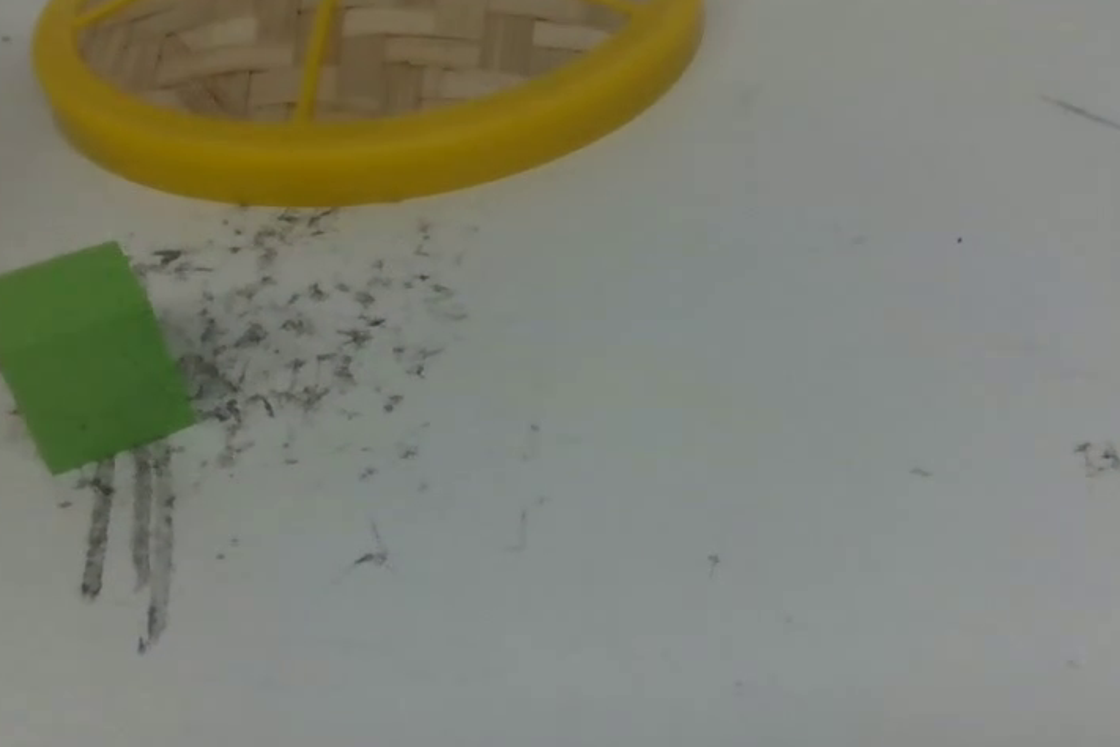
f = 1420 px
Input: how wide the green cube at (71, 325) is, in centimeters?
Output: 3.4
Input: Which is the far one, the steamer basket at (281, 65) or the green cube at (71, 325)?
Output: steamer basket
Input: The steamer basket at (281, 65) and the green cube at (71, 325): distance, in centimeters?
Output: 14.1
